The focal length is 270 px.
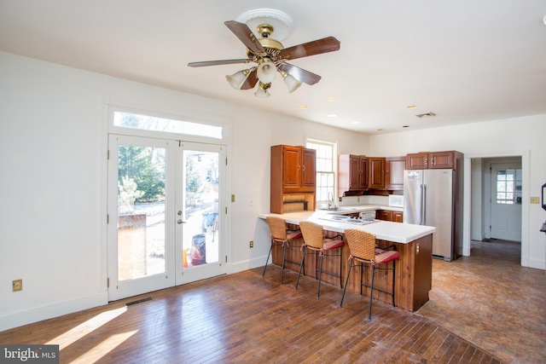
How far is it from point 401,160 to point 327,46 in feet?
17.1

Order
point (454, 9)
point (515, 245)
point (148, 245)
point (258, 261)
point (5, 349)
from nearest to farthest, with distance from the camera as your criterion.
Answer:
point (454, 9), point (5, 349), point (148, 245), point (258, 261), point (515, 245)

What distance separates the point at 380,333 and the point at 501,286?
2.57 meters

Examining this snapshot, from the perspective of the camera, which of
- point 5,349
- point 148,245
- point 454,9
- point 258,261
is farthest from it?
point 258,261

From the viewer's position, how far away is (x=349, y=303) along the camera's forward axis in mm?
3326

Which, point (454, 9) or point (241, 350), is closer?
point (454, 9)

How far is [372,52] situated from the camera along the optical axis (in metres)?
2.62

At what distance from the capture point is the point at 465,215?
569 cm

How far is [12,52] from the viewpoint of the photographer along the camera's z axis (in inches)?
106

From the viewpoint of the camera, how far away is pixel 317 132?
19.3ft

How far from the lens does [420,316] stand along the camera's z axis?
3.03 metres

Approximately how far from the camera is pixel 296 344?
2488mm

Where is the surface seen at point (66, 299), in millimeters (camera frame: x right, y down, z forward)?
(-2292, 1305, 3018)

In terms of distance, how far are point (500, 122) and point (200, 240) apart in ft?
19.5

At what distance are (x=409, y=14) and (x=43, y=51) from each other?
3.32 metres

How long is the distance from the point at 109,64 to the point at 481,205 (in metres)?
8.45

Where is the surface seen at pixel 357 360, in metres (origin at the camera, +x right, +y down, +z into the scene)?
(0.70, 1.49, 2.28)

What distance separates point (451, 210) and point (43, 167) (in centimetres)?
635

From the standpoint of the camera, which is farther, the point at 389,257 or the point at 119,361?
the point at 389,257

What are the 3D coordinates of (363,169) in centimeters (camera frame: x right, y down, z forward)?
(214, -30, 648)

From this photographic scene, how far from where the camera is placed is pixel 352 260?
138 inches

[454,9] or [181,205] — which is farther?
[181,205]

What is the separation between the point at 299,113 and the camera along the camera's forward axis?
5.02 meters
